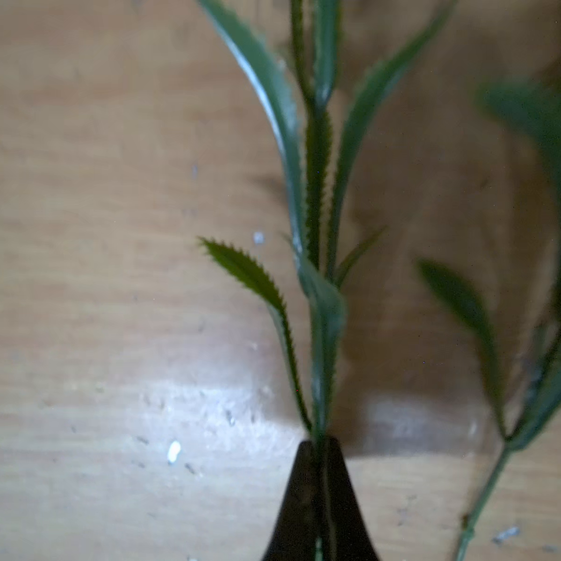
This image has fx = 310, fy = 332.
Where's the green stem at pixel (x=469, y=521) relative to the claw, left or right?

Right.

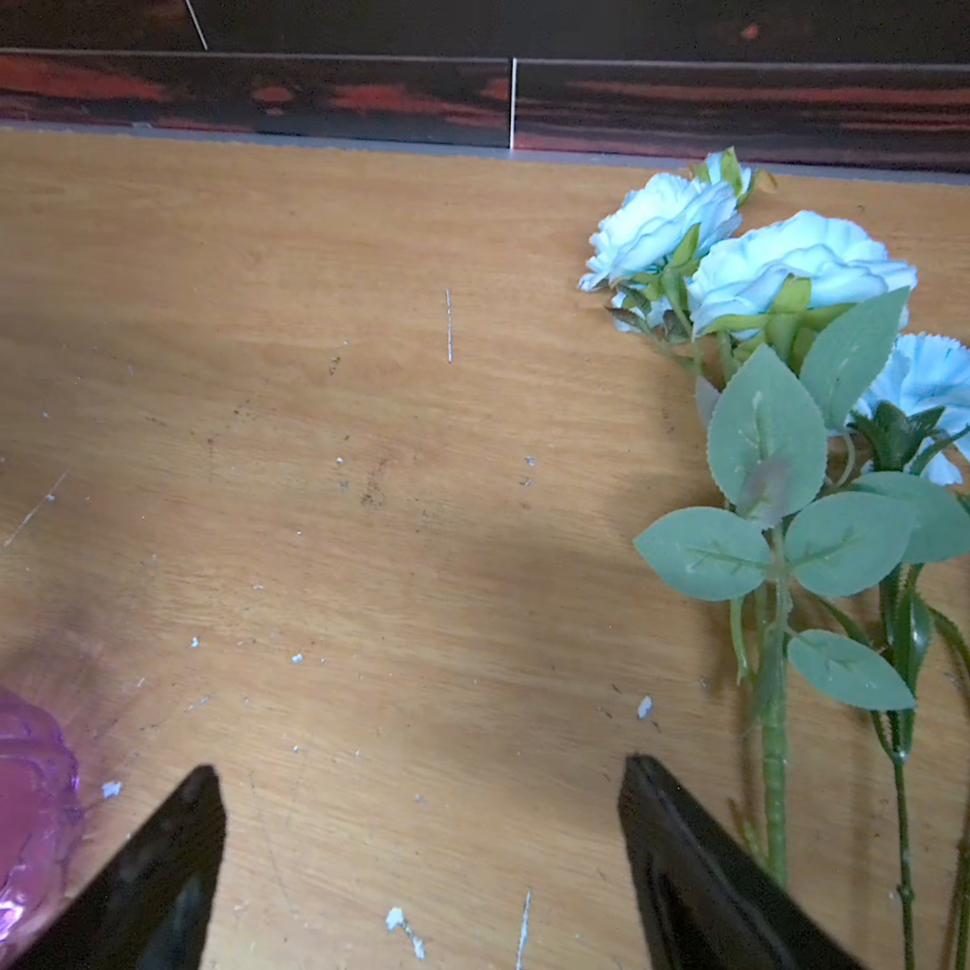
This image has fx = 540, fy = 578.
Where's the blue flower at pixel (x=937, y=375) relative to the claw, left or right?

Right.

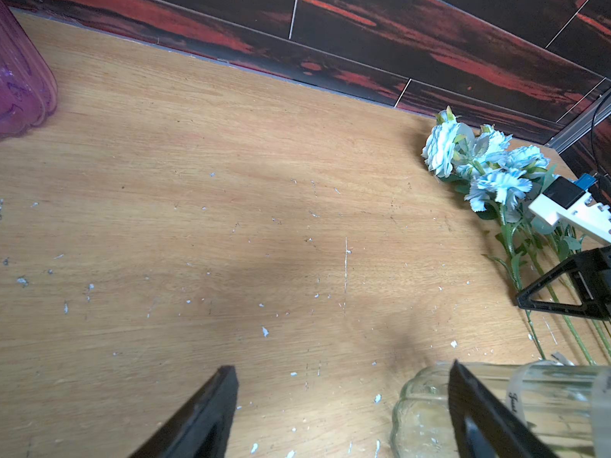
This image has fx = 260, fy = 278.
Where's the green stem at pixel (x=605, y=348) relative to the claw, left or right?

Right.

